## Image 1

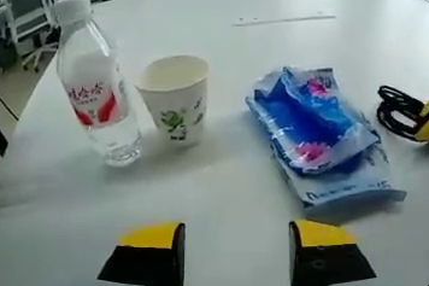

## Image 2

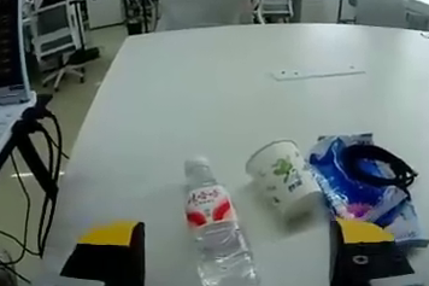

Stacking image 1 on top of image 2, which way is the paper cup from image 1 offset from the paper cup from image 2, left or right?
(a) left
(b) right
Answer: (a)
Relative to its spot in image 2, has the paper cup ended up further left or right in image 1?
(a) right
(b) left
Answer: (b)
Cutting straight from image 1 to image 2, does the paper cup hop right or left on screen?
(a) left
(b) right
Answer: (b)
